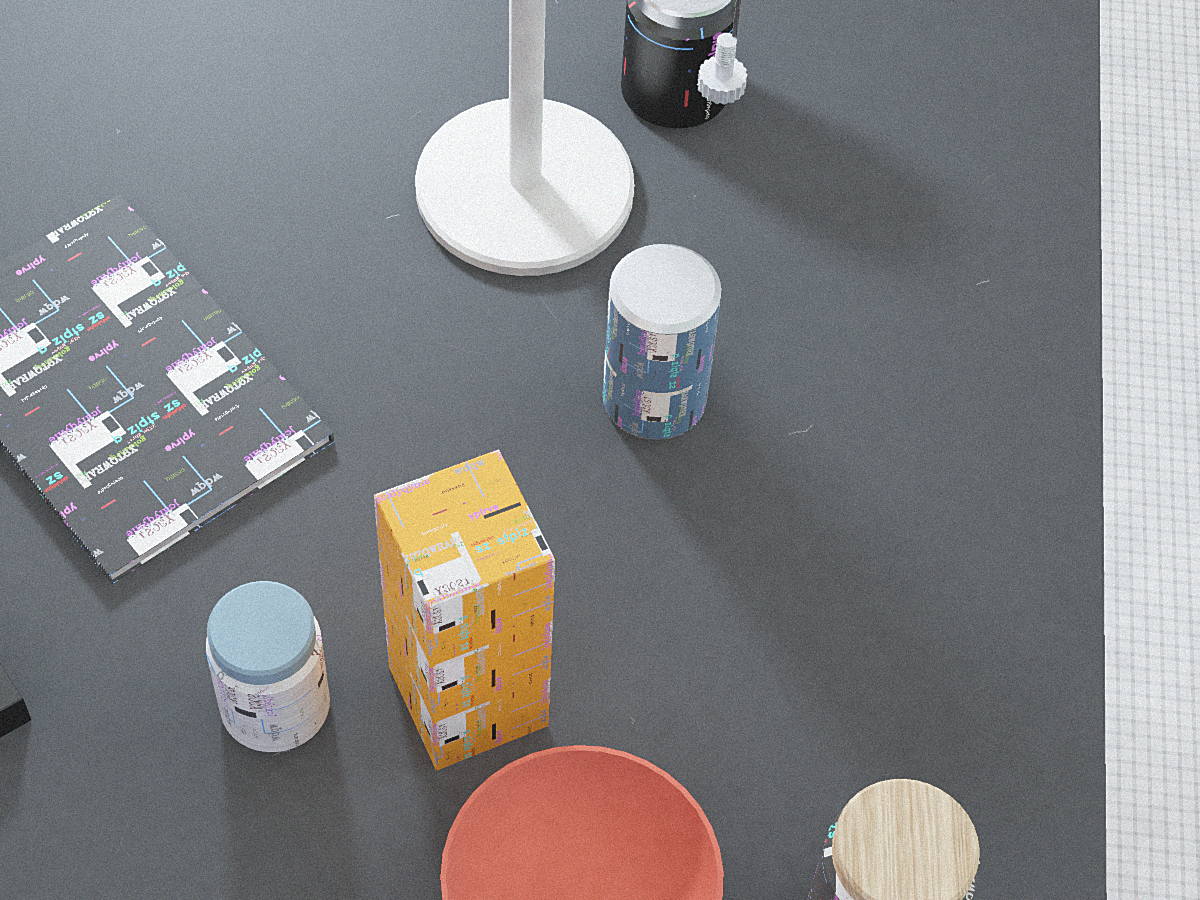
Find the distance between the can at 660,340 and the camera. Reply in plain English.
The can at 660,340 has a depth from the camera of 1.33 m.

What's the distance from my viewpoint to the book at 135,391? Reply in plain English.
The camera sees the book at 135,391 at a depth of 1.42 m.

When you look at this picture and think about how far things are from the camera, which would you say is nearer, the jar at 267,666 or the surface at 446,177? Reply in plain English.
Measured from the camera, the closer of the jar at 267,666 and the surface at 446,177 is the jar at 267,666.

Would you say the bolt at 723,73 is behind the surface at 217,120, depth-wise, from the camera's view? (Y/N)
N

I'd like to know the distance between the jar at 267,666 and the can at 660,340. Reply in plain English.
The vector from the jar at 267,666 to the can at 660,340 has a length of 0.30 m.

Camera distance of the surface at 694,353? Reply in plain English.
Seen from the camera, the surface at 694,353 lies at a depth of 1.35 m.

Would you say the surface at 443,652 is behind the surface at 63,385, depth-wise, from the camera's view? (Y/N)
N

